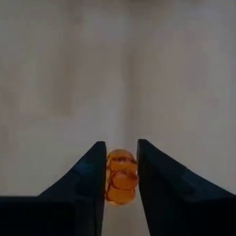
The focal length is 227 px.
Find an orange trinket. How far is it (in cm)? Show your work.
Position in the image: (121, 176)
Endpoints: (121, 205), (123, 150)
Apparent size = sqrt((123 - 121)**2 + (205 - 150)**2) = 55 px
Real size ~ 2.4 cm
Distance = focal length * real size / apparent size = 227 * 2.4 / 55 = 9.9 cm
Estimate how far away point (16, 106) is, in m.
0.19
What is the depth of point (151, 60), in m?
0.21
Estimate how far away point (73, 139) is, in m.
0.18
